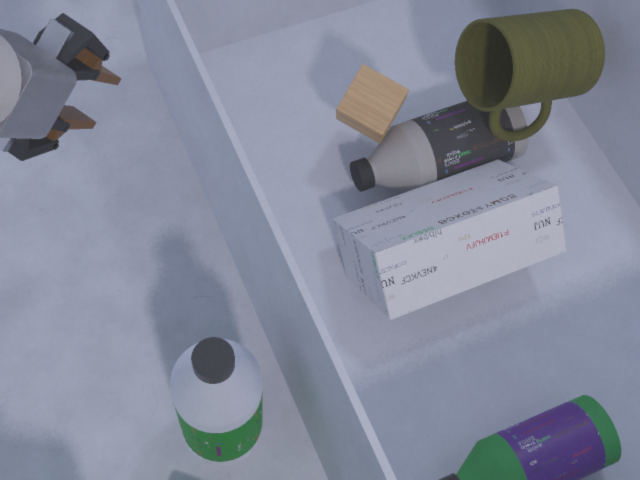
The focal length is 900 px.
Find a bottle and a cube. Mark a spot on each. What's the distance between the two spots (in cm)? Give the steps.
Bottle: pixel (438, 148), depth: about 83.8 cm
Cube: pixel (371, 103), depth: about 81.2 cm
Gap across the image: about 7.4 cm
Depth gap = 83.8 - 81.2 = 2.6 cm
Straight-line distance = sqrt(gap across the image^2 + depth gap^2) = sqrt(7.4^2 + 2.6^2) = 7.8 cm
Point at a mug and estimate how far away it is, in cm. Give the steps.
Position in the image: (540, 63)
Edge pixels: (459, 84), (602, 68)
Span in pixels = sqrt((602 - 459)^2 + (84 - 68)^2) = 144 px
Real span: about 12.9 cm
Distance from the camera = focal length * real span / span in pixels = 900 * 12.9 / 144 = 80.6 cm
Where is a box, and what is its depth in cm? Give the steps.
Position in the image: (450, 236)
Edge pixels: (346, 274), (559, 198)
Span in pixels = sqrt((559 - 346)^2 + (274 - 198)^2) = 226 px
Real span: about 20.2 cm
Distance from the camera = focal length * real span / span in pixels = 900 * 20.2 / 226 = 80.4 cm
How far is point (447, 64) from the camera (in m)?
0.968
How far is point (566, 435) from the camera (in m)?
0.724
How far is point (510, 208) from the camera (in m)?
0.761
